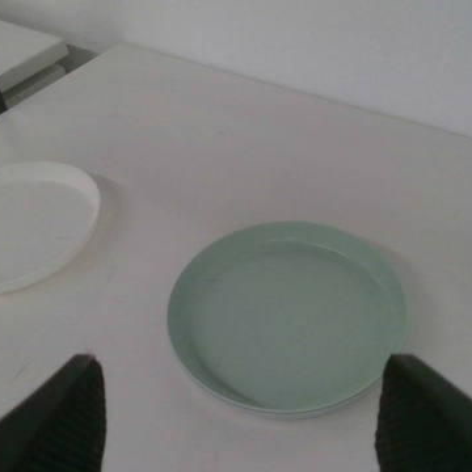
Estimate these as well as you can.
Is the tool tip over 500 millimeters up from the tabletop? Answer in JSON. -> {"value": false}
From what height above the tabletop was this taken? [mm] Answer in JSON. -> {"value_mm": 383}
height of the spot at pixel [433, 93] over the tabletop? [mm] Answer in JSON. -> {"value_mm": 24}
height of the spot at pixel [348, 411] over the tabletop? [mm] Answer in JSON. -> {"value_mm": 0}
